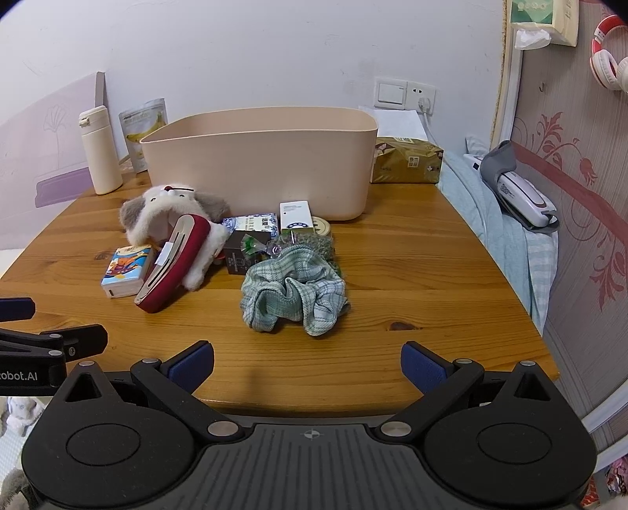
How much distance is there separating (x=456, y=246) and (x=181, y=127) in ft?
1.456

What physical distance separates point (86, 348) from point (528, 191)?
2.389 ft

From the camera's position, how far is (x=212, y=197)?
31.3 centimetres

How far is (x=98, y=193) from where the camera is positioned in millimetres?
466

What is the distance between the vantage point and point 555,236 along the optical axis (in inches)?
19.22

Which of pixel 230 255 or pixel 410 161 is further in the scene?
pixel 410 161

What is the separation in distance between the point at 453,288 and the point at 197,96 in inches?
30.65

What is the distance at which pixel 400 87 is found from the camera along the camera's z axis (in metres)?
0.643

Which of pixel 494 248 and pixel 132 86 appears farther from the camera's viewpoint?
pixel 132 86

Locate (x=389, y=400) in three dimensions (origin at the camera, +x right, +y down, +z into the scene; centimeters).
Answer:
(5.2, 8.4, 18.1)

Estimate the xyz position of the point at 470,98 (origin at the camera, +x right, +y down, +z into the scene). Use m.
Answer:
(0.459, -0.516, 0.644)

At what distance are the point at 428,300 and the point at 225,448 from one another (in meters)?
0.240

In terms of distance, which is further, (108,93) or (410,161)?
(108,93)

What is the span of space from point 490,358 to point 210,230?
0.271 meters

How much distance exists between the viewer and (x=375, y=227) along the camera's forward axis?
13.81 inches

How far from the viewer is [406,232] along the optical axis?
34.5 centimetres

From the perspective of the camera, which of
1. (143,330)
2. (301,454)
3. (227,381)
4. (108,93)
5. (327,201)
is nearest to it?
(301,454)

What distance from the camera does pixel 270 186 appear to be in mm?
311

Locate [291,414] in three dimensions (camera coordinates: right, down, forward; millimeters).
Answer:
(-13, 90, 176)

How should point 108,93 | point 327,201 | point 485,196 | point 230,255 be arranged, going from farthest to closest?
point 108,93, point 485,196, point 327,201, point 230,255

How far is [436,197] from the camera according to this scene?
1.417ft

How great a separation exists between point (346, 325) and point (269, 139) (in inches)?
7.67

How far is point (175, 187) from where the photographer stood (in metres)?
0.294
